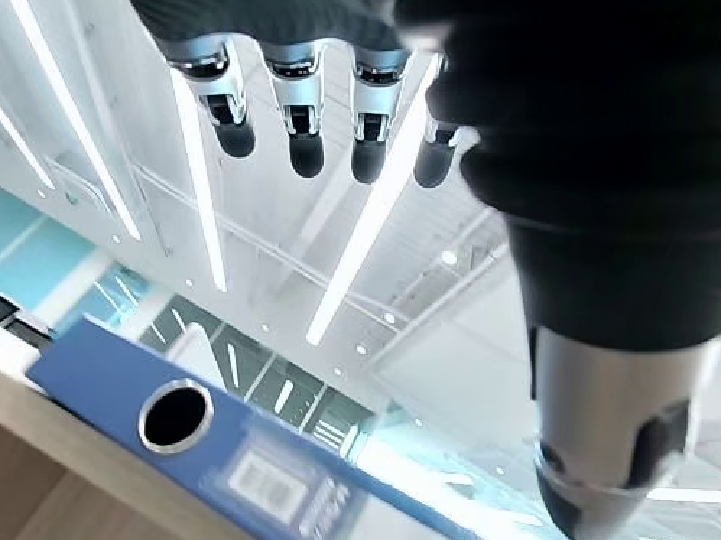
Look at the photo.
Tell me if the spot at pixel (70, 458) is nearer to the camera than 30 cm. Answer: yes
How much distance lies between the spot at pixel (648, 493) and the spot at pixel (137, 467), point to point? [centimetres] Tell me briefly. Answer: The spot at pixel (648, 493) and the spot at pixel (137, 467) are 19 cm apart.
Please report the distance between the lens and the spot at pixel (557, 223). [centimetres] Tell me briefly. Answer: Relative to the camera, the spot at pixel (557, 223) sits at a depth of 7 cm.
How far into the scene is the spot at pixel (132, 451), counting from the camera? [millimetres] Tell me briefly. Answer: From the lens, the spot at pixel (132, 451) is about 196 mm away.
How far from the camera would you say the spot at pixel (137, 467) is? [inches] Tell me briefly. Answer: From the lens, the spot at pixel (137, 467) is about 8 in away.
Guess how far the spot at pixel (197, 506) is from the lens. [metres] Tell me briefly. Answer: The spot at pixel (197, 506) appears at a camera distance of 0.19 m.
